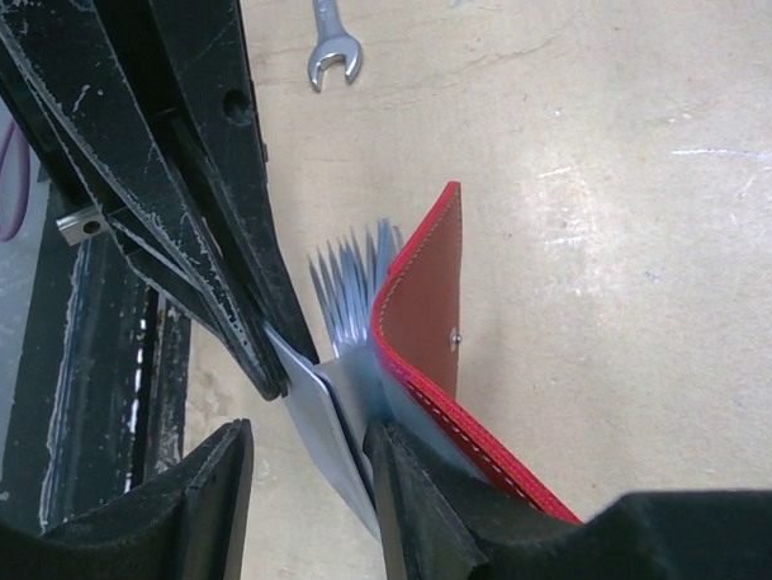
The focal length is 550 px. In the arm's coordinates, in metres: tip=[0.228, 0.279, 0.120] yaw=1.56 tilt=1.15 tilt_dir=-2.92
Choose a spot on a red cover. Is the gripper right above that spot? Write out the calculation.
Red cover: at (416, 303)
Going straight down, the gripper lands at: (427, 472)
Gap right in the image ≈ 0.030 m
Gap up in the image ≈ 0.037 m
Image right, in the arm's axes = (cos(yaw), sin(yaw)) = (cos(1.56), sin(1.56)) = (0.011, 1.000)
Image up, in the arm's axes = (-sin(yaw), cos(yaw)) = (-1.000, 0.011)
Move = gap right · image right + gap up · image up = 0.030 · (0.011, 1.000) + 0.037 · (-1.000, 0.011) = (-0.037, 0.030) m
New position = tip + move = (0.228, 0.279) + (-0.037, 0.030) = (0.191, 0.309) m
Length of the move = √((-0.037)² + 0.030²) = 0.048 m
Lined up (within 0.02 m)? 0.048 ≥ 0.02, so no
